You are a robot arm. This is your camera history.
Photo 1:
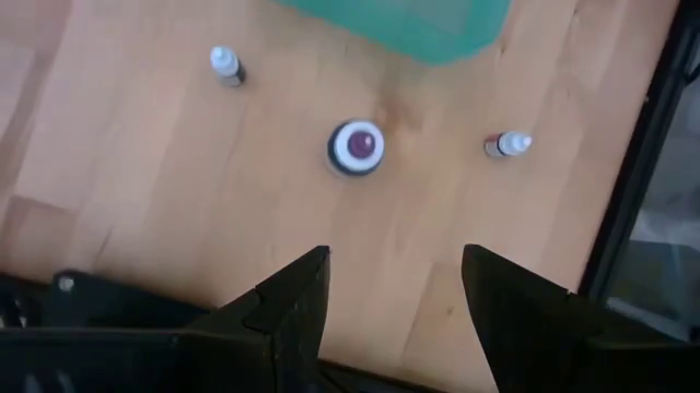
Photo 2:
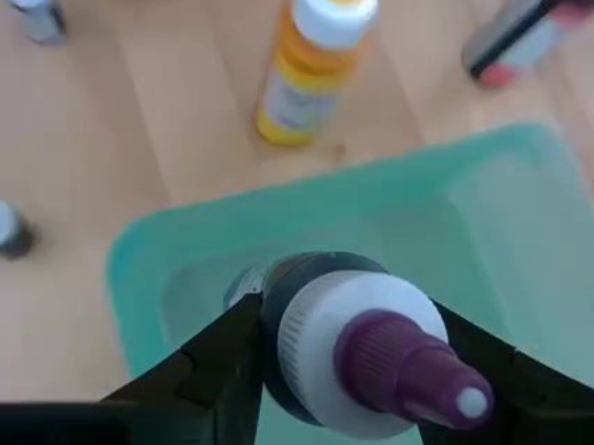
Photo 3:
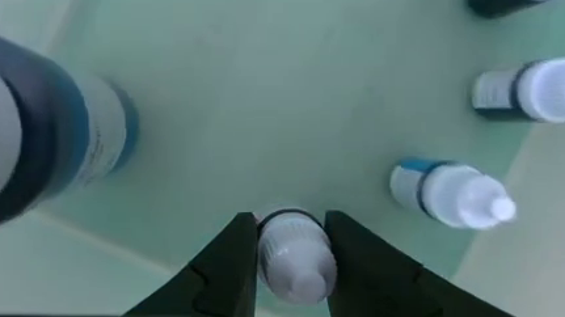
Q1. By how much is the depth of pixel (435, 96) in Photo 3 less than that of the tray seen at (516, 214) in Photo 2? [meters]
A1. 0.097m.

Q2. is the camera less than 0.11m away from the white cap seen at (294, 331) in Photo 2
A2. Yes.

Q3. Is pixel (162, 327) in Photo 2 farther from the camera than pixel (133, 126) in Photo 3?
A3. Yes.

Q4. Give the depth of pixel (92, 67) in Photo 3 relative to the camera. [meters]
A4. 0.141m.

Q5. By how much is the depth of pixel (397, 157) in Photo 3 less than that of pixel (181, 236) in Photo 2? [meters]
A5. 0.045m.

